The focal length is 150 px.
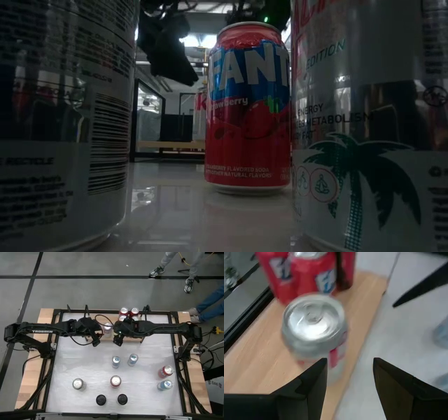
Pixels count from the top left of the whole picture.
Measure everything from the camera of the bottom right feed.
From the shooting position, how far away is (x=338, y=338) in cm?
12.4

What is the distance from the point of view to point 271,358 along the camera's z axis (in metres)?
0.24

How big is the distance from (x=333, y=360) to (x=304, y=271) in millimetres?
119

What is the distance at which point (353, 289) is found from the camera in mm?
320

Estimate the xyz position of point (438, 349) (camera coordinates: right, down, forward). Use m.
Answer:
(0.204, 0.026, 0.297)

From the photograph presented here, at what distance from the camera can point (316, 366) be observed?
8.8 cm

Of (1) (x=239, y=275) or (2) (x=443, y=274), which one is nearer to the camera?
(2) (x=443, y=274)

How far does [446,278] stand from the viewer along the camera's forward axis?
0.361 feet

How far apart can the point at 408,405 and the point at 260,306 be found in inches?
14.10

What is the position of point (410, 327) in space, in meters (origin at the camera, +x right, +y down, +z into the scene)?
(0.160, -0.018, 0.325)

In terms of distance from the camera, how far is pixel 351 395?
0.25 m

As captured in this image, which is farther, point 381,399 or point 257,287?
point 257,287

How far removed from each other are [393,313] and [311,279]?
8.67 inches

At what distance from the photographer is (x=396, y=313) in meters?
0.34

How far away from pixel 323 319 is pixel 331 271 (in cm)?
10.5

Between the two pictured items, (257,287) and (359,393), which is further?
(257,287)

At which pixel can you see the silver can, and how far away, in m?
(315,332), 0.120 m

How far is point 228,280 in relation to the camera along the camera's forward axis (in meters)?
1.62
